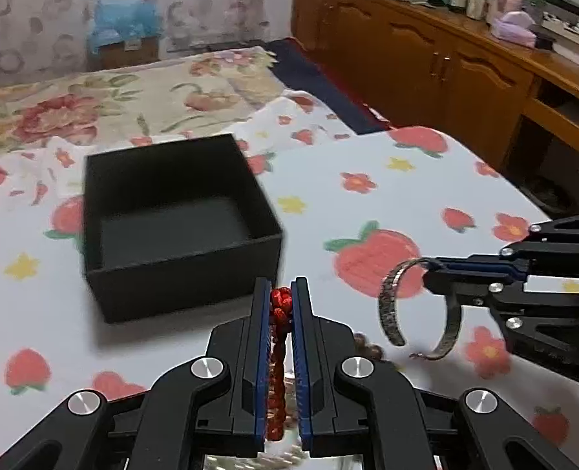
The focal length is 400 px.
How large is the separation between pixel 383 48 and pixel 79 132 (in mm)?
1312

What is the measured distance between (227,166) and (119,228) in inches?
4.28

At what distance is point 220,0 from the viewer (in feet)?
5.992

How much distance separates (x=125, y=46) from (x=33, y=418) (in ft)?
5.929

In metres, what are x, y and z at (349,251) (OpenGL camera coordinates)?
(0.049, -0.014, -0.323)

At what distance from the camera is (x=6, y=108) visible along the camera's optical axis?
0.971 meters

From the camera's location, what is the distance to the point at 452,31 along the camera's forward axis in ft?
4.138

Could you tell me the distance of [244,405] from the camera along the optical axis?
0.252 feet

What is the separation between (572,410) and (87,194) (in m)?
0.397

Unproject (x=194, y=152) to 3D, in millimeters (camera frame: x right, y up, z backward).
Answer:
(-80, 69, -324)

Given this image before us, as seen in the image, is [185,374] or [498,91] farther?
[498,91]

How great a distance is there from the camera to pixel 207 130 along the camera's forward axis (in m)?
0.958

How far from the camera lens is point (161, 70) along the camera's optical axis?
1204mm

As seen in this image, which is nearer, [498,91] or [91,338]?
[91,338]

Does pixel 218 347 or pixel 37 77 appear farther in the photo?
pixel 37 77

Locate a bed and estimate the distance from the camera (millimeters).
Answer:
[87,113], 992 millimeters

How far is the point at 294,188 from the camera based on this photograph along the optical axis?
375 millimetres

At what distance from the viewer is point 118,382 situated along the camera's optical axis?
0.730 feet
